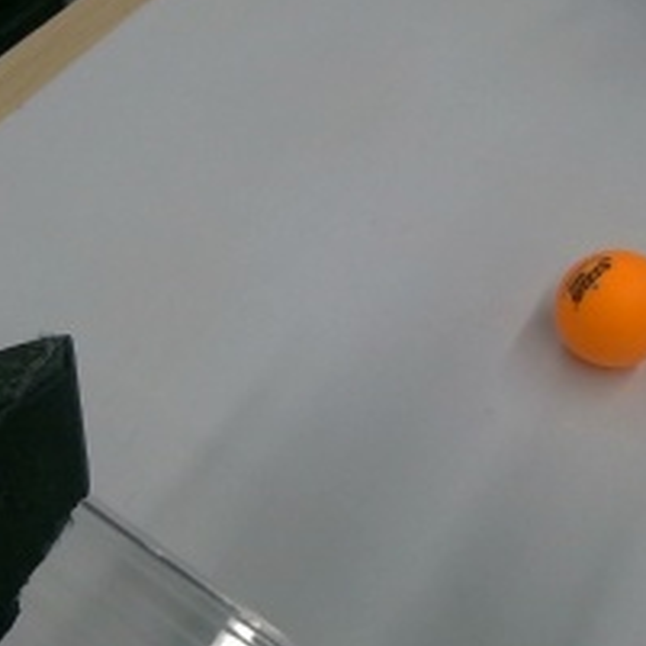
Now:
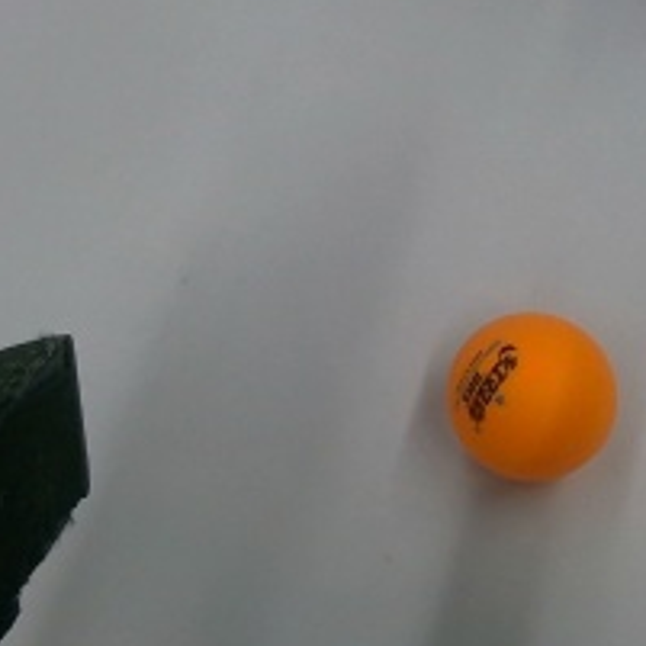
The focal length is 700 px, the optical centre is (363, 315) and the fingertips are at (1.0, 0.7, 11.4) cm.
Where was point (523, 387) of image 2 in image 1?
[611, 287]
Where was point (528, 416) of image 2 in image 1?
[613, 304]
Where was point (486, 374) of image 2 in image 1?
[589, 272]
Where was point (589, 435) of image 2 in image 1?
out of view
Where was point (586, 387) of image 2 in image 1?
out of view
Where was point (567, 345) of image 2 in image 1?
out of view
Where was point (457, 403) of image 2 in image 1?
[564, 294]
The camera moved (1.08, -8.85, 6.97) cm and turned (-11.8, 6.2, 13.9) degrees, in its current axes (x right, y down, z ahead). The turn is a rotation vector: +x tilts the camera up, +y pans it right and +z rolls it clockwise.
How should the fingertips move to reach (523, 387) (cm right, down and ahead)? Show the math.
Match in image 1: (611, 287)
Lens distortion: small
Corrected for the turn = (611, 287) rotated by (11.8, -6.2, -13.9) degrees = (505, 93)
Parallax in y = 93 - 387 = -294 px
Pixels from centre = 93 - 315 = -222 px
Depth = (focal length · move down - pixels from centre · move ahead) / parallax = (700 · (-8.85) - (-222) · 6.97) / (-294) = (-6195 - (-1547.34)) / (-294) = -4647.66 / (-294) = 15.8 cm
Right of the camera = (x - centre x) · depth / focal length = (523 - 363) · 15.8 / 700 = 3.6 cm
Down from the camera = (y - centre y) · depth / focal length = (387 - 315) · 15.8 / 700 = 1.6 cm
From the fingertips = (right, down, depth) - fingertips = (3.6, 1.6, 15.8) - (1.0, 0.7, 11.4) = (2.6, 0.9, 4.4) cm
Between the fingers? no
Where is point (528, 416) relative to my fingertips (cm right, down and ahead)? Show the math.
Match in image 1: (613, 304)
Lens distortion: small
Corrected for the turn = (613, 304) rotated by (11.8, -6.2, -13.9) degrees = (510, 110)
Parallax in y = 110 - 416 = -306 px
Pixels from centre = 110 - 315 = -205 px
Depth = (focal length · move down - pixels from centre · move ahead) / parallax = (700 · (-8.85) - (-205) · 6.97) / (-306) = (-6195 - (-1428.85)) / (-306) = -4766.15 / (-306) = 15.6 cm
Right of the camera = (x - centre x) · depth / focal length = (528 - 363) · 15.6 / 700 = 3.7 cm
Down from the camera = (y - centre y) · depth / focal length = (416 - 315) · 15.6 / 700 = 2.3 cm
From the fingertips = (right, down, depth) - fingertips = (3.7, 2.3, 15.6) - (1.0, 0.7, 11.4) = (2.7, 1.6, 4.2) cm
Between the fingers? no
